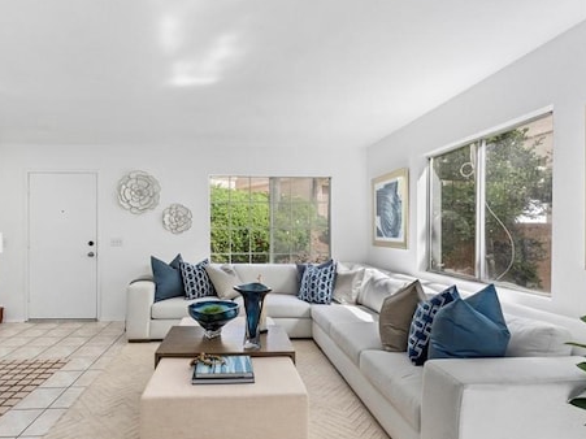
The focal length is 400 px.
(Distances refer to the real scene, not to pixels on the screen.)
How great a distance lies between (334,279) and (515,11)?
9.98 ft

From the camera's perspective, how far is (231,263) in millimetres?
5446

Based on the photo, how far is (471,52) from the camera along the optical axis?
2.75 meters

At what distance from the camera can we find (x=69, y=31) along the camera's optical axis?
222 cm

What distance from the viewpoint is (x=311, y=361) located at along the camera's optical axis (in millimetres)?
3602

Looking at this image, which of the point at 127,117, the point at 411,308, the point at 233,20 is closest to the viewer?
the point at 233,20

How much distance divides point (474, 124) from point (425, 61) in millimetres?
813

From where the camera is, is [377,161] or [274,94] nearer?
[274,94]

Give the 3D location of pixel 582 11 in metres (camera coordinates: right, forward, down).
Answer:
(1.46, 2.30, -1.06)

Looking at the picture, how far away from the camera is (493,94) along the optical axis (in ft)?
10.4

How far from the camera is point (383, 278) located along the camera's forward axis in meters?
4.13

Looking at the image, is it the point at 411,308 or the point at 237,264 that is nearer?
the point at 411,308

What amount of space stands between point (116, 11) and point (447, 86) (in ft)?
8.18

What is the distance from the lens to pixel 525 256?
296cm

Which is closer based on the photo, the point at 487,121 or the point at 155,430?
the point at 155,430

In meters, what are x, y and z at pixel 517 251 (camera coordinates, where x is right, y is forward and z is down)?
(1.57, 3.05, 0.23)

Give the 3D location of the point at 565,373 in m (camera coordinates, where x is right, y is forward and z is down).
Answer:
(1.12, 1.78, 0.64)

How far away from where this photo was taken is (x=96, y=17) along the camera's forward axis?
6.82 ft

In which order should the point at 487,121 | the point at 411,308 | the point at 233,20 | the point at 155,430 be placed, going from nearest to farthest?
the point at 155,430, the point at 233,20, the point at 411,308, the point at 487,121

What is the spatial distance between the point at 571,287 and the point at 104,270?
15.6 ft

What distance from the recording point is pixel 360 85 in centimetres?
327

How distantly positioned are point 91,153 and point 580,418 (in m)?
5.30

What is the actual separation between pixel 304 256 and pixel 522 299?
3107 millimetres
